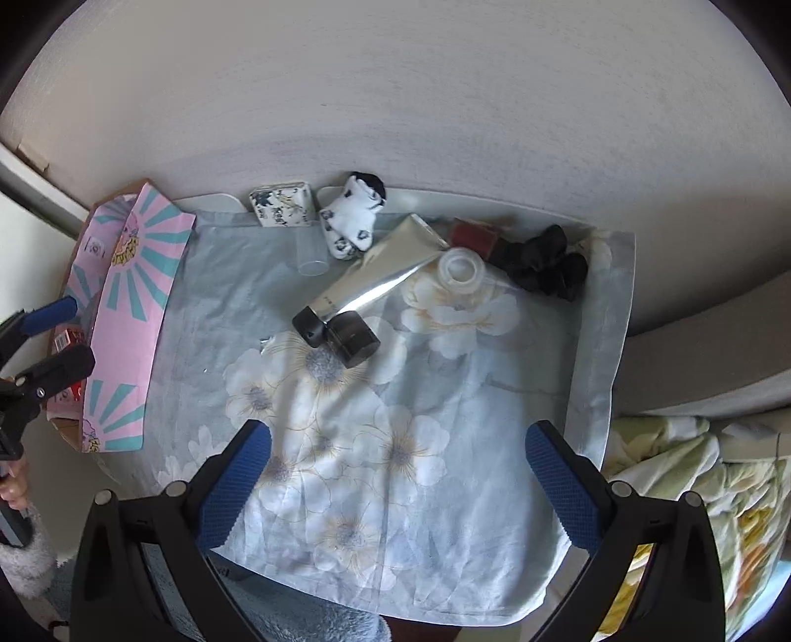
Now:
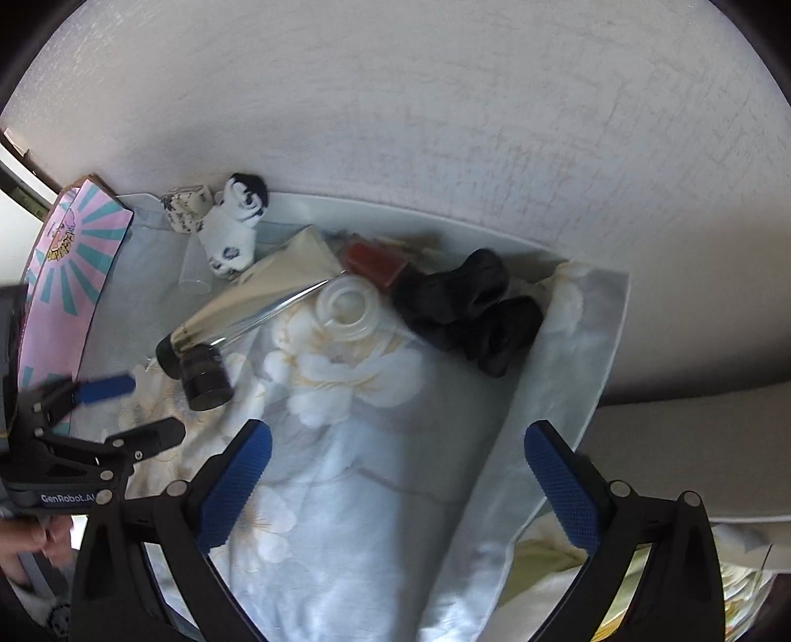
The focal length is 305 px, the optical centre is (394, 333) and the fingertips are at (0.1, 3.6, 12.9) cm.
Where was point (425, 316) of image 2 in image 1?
[526, 268]
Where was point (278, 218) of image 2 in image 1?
[387, 209]
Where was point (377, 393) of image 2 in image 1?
[493, 326]
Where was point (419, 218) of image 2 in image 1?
[501, 205]
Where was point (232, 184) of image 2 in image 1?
[355, 180]
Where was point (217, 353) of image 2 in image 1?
[360, 316]
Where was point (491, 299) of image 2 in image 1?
[560, 254]
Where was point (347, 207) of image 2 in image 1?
[448, 199]
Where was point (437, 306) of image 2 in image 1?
[534, 260]
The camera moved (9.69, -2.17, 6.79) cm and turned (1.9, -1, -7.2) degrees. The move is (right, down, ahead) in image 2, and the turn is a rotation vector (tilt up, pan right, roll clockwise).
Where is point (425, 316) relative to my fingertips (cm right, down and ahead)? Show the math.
In image 1: (526, 268)
Lens distortion: too large to triangulate
Estimated depth: about 16.8 cm
Right of the camera = (x - centre x) * depth / focal length = (425 - 394) * 16.8 / 305 = 1.7 cm
Down from the camera = (y - centre y) * depth / focal length = (316 - 333) * 16.8 / 305 = -0.9 cm
Offset = (right, down, depth) - fingertips = (1.7, -0.9, 16.8) - (0.1, 3.6, 12.9) = (1.6, -4.5, 3.9) cm
Between the fingers? no
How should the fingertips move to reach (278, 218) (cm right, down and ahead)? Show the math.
In image 1: (387, 209)
Lens distortion: too large to triangulate
Estimated depth: about 20.8 cm
Right of the camera: about -8.8 cm
Down from the camera: about -8.8 cm
Offset = (right, down, depth) - fingertips = (-8.8, -8.8, 20.8) - (0.1, 3.6, 12.9) = (-8.9, -12.4, 7.9) cm
Between the fingers? no
